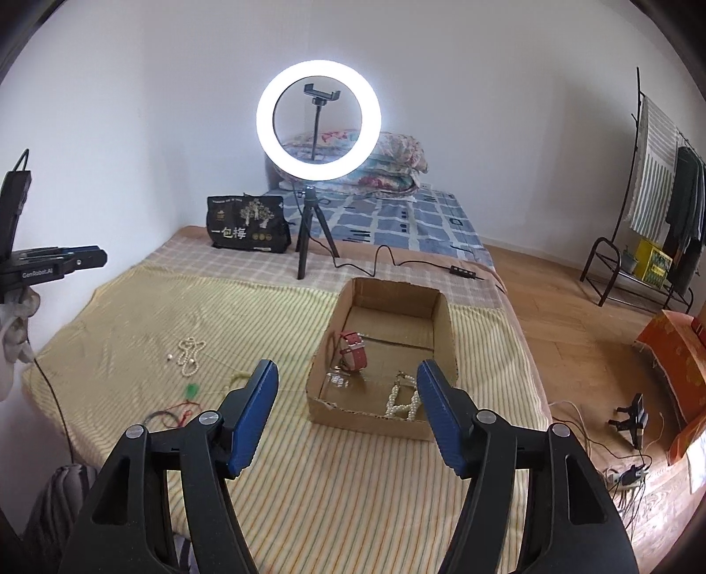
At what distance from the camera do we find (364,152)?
47.1cm

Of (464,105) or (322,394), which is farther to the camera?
(464,105)

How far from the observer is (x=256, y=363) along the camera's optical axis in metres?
0.38

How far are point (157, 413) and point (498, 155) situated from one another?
6.395ft

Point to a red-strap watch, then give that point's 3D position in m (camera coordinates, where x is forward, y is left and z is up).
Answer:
[353, 351], at (0.348, -0.009, -0.075)

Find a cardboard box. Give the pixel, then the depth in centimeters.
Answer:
(444,327), 40.6 centimeters

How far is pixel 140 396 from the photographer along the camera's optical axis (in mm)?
302

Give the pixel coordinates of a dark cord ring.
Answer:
(161, 417)

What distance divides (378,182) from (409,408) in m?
1.13

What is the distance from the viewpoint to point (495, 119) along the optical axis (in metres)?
1.25

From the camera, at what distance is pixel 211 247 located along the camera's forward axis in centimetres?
69.7

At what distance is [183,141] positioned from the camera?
66.1 centimetres

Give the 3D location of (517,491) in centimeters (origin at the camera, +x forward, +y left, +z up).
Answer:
(21.7, -21.1, -24.4)

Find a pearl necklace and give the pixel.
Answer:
(404,402)

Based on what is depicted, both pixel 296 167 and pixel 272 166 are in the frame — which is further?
pixel 272 166

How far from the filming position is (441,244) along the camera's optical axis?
0.82 meters

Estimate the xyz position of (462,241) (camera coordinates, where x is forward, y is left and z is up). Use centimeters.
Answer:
(89.7, -41.2, 18.6)

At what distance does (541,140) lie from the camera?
1.21 metres

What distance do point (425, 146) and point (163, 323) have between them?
1.66 m

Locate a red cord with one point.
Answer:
(185, 417)

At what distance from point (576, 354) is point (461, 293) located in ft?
2.72

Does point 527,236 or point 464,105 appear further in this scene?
point 527,236

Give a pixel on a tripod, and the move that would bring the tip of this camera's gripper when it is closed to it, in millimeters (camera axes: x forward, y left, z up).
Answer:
[304, 237], offset (460, 96, 161)
